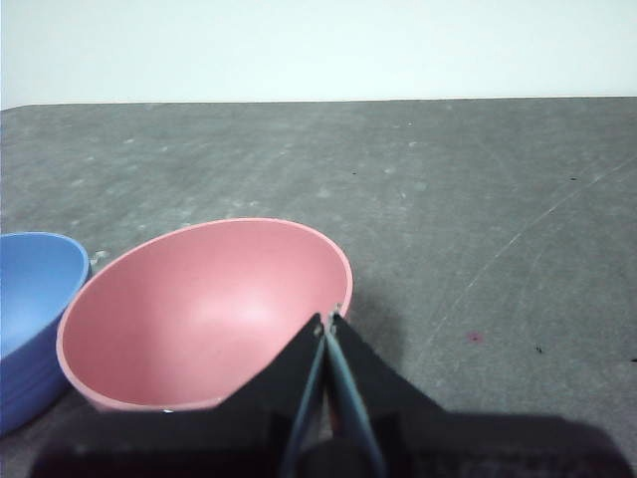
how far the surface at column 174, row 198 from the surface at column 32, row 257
7.9 inches

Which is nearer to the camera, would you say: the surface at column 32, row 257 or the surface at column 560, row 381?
the surface at column 560, row 381

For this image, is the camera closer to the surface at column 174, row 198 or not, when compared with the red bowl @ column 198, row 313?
no

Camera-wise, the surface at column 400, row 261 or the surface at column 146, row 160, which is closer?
the surface at column 400, row 261

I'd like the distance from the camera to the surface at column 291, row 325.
10.8 inches

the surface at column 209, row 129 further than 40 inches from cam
no

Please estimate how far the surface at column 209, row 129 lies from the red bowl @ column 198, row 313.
18.5 inches

